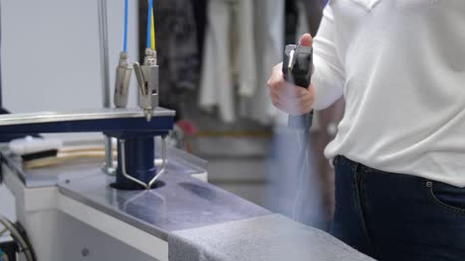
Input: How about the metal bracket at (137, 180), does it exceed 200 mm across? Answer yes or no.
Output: no
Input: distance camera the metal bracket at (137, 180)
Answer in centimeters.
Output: The distance from the camera to the metal bracket at (137, 180) is 205.6 cm.
